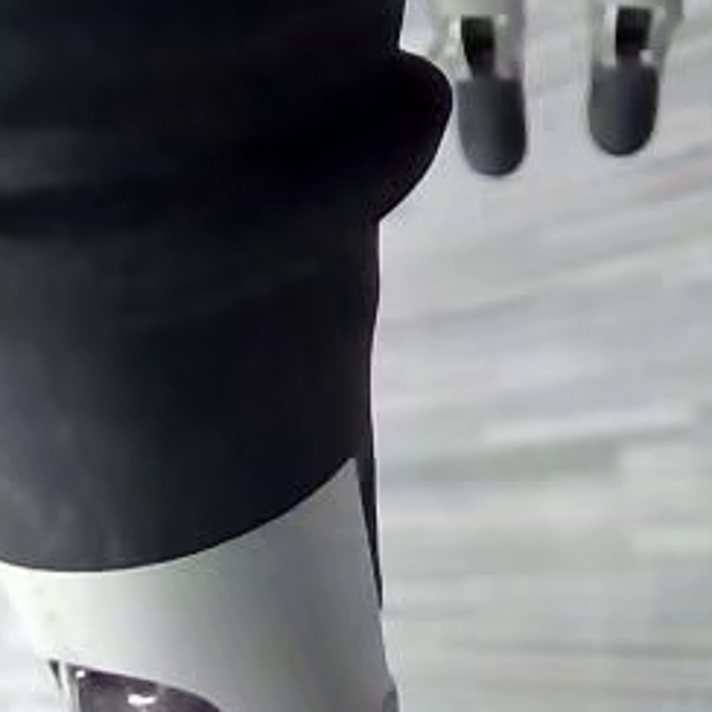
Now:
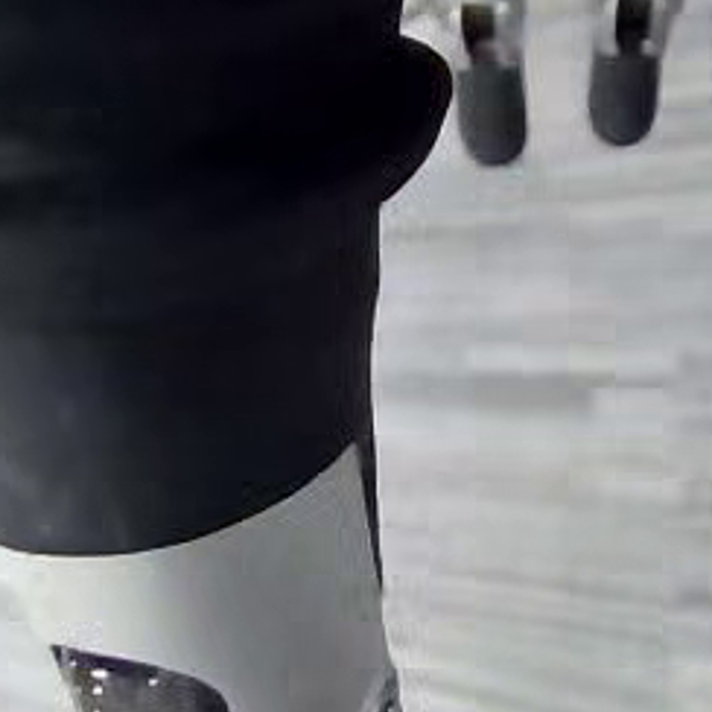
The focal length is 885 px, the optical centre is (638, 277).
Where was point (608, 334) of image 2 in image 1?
[624, 393]
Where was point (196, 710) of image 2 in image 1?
on the gripper
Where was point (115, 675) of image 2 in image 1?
on the gripper
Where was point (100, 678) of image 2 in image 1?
on the gripper
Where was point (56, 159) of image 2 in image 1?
on the gripper
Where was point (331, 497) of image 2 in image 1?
on the gripper
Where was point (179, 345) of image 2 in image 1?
on the gripper
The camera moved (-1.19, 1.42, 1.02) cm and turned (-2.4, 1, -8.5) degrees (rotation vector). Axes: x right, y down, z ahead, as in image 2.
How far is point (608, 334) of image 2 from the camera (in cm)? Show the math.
Match in image 1: (624, 393)
Lens distortion: small
Without the rotation = (624, 393) rotated by (2.4, -1, 8.5) degrees = (595, 351)
Disparity in y = 351 − 334 = 17 px
Pixels from centre = 351 − 277 = 74 px
Depth = (focal length × move down − pixels from centre × move ahead) ÷ disparity = (885 × 1.42 − 74 × 1.02) ÷ 17 = (1256.7 − 75.48) ÷ 17 = 1181.22 ÷ 17 = 69.5 cm
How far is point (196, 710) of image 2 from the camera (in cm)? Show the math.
Match in image 1: it moves with the camera, so can't triangulate
Depth ≈ 6.5 cm
